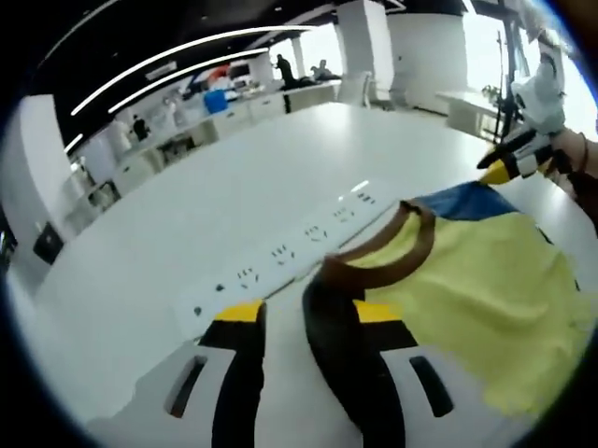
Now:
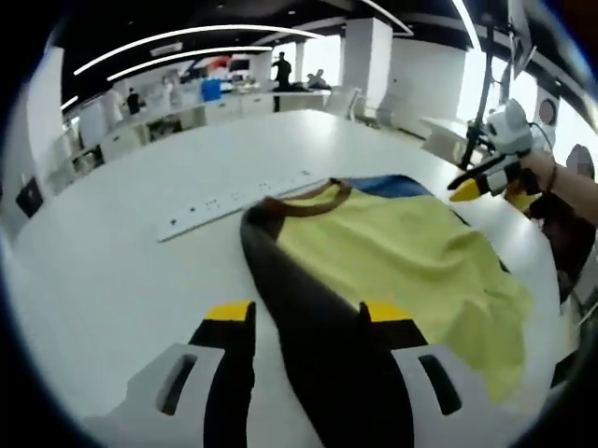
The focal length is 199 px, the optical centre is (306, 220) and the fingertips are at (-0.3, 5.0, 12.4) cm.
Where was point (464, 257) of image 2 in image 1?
[553, 288]
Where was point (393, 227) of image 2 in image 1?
[487, 267]
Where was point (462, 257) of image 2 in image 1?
[551, 290]
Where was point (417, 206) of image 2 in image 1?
[505, 229]
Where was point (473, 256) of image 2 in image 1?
[558, 284]
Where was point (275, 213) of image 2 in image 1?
[347, 286]
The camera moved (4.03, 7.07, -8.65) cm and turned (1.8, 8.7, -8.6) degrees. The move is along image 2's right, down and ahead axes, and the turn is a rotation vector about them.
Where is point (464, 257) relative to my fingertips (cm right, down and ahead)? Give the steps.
Match in image 1: (553, 288)
Lens distortion: too large to triangulate
Estimated depth ~ 18.6 cm
Right of the camera ~ 19.7 cm
Down from the camera ~ 4.6 cm
Offset = (right, down, depth) - fingertips = (19.7, 4.6, 18.6) - (-0.3, 5.0, 12.4) = (20.0, -0.4, 6.2) cm
Would the fingertips close on that exact spot? no
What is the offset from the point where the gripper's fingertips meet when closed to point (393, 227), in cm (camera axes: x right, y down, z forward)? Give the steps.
Match in image 1: (487, 267)
Lens distortion: too large to triangulate
Estimated depth ~ 24.1 cm
Right of the camera ~ 11.4 cm
Down from the camera ~ 0.9 cm
Offset = (right, down, depth) - fingertips = (11.4, 0.9, 24.1) - (-0.3, 5.0, 12.4) = (11.7, -4.1, 11.7) cm
Would the fingertips close on that exact spot? no
